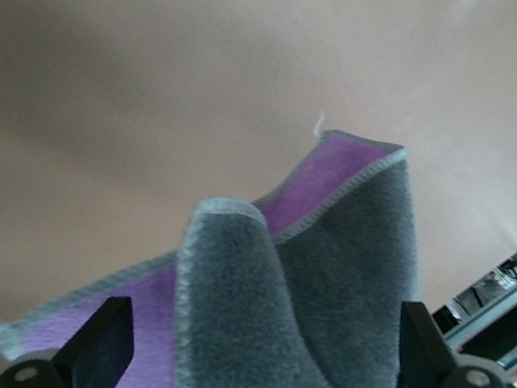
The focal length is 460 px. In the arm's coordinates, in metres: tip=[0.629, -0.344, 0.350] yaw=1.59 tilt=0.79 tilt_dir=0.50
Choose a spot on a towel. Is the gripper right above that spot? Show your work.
Towel: at (266, 321)
Going straight down, the gripper lands at: (267, 325)
Gap right in the picture ≈ -0.001 m
Gap up in the picture ≈ 0.006 m
Picture right, in the arm's axes = (cos(yaw), sin(yaw)) = (cos(1.59), sin(1.59)) = (-0.019, 1.000)
Picture up, in the arm's axes = (-sin(yaw), cos(yaw)) = (-1.000, -0.019)
Move = gap right × picture right + gap up × picture up = -0.001 × (-0.019, 1.000) + 0.006 × (-1.000, -0.019) = (-0.006, -0.001) m
Goal = tip + move = (0.629, -0.344) + (-0.006, -0.001) = (0.623, -0.345) m
Length of the move = √((-0.006)² + (-0.001)²) = 0.006 m
Lined up (within 0.02 m)? 0.006 < 0.02, so yes
